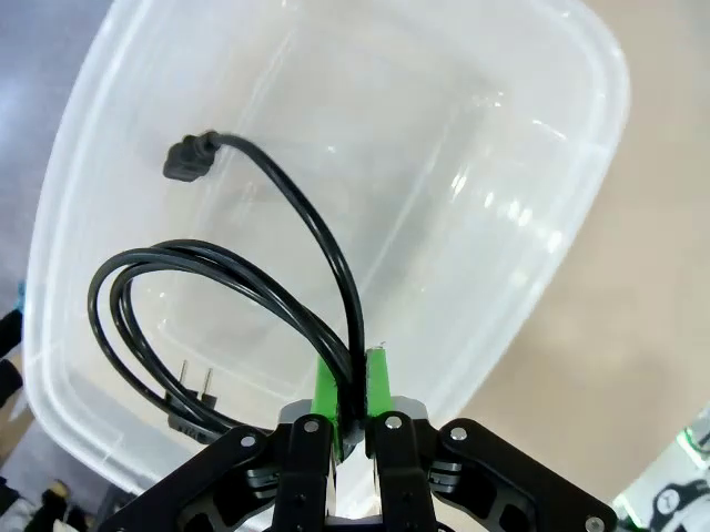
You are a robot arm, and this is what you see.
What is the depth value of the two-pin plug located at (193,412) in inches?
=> 5.9
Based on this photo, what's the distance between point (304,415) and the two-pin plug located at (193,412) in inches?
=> 2.7
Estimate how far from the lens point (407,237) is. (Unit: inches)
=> 9.9
